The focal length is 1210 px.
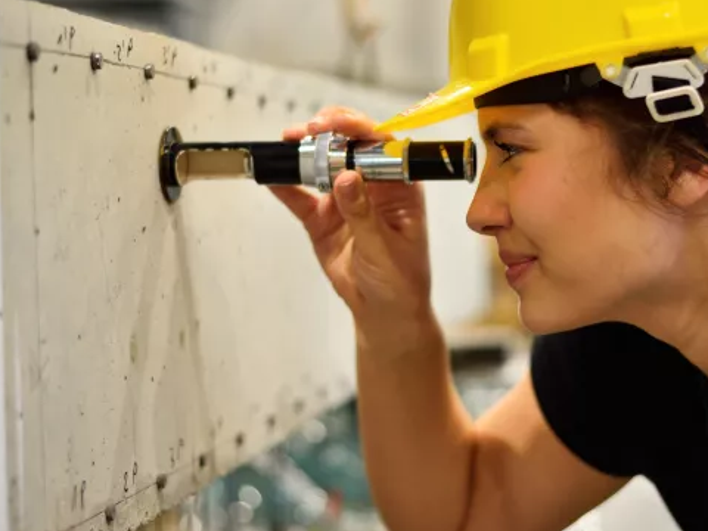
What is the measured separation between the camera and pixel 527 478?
137 cm

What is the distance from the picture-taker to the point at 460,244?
2.37 m

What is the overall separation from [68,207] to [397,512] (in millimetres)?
704

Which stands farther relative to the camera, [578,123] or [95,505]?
[578,123]

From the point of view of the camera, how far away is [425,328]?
1297 mm

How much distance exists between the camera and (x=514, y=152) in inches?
41.1

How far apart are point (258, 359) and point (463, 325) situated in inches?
69.9

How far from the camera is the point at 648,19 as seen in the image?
37.8 inches

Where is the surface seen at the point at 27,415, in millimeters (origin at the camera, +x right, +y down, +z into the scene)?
(-191, 87, 732)

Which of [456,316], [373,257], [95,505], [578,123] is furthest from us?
[456,316]

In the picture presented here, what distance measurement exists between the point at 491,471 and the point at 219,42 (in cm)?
144

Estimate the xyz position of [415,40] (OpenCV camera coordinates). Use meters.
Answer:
(0.13, -0.48, 2.56)

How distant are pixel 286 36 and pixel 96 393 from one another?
1736 millimetres

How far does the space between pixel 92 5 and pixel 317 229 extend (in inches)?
81.5

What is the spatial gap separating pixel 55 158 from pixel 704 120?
530 millimetres

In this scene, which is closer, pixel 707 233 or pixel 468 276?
pixel 707 233

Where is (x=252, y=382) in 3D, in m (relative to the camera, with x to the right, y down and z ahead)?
(-0.10, 0.12, 1.21)

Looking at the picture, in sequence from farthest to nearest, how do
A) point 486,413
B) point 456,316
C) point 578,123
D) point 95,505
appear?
point 456,316 → point 486,413 → point 578,123 → point 95,505

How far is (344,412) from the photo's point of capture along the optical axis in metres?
2.60

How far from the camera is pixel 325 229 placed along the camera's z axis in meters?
1.25

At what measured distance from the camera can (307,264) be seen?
4.65ft

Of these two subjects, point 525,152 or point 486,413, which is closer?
point 525,152

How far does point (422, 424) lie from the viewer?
1339 mm
